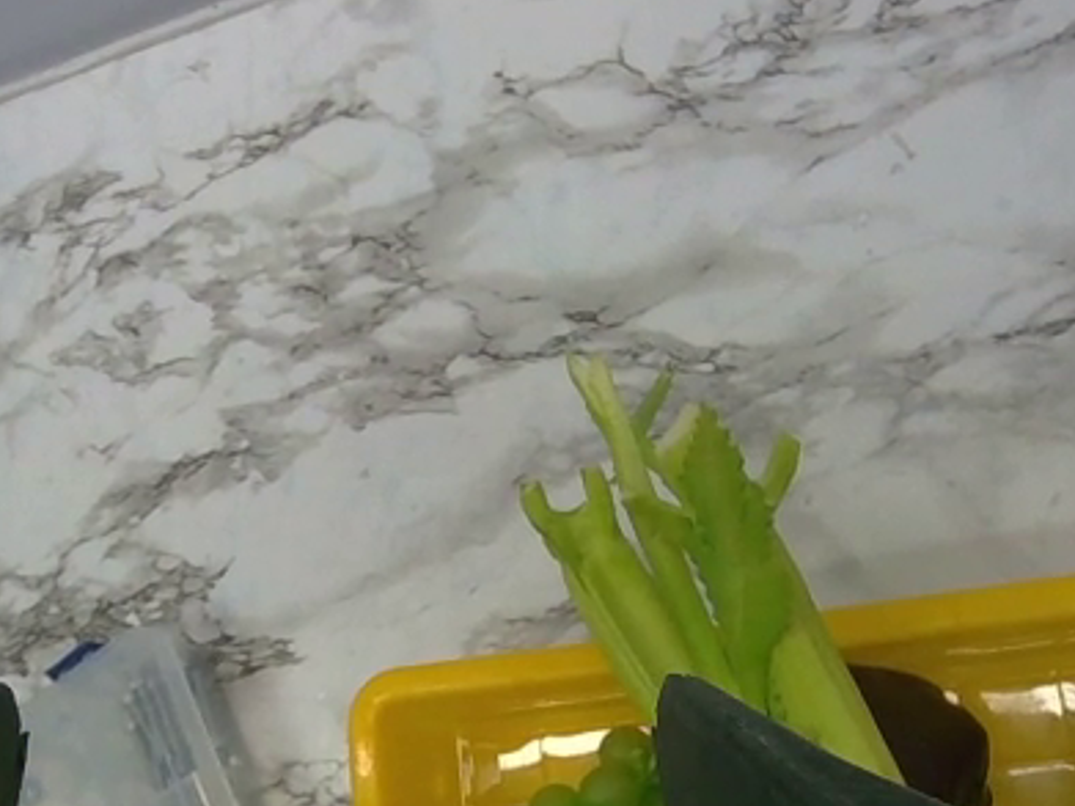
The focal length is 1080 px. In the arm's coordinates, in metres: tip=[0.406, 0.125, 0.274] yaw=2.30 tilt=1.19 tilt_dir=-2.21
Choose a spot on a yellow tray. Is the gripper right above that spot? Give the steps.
Yellow tray: at (1051, 658)
Spot straight below the gripper: (699, 792)
Offset right in the image ≈ 0.110 m
Offset up in the image ≈ 0.033 m
Image right, in the arm's axes = (cos(yaw), sin(yaw)) = (cos(2.30), sin(2.30)) = (-0.666, 0.746)
Image up, in the arm's axes = (-sin(yaw), cos(yaw)) = (-0.746, -0.666)
Move = offset right × image right + offset up × image up = 0.110 × (-0.666, 0.746) + 0.033 × (-0.746, -0.666) = (-0.098, 0.060) m
Target = tip + move = (0.406, 0.125) + (-0.098, 0.060) = (0.308, 0.185) m
Length of the move = √((-0.098)² + 0.060²) = 0.115 m
Lined up (within 0.02 m)? 0.115 ≥ 0.02, so no
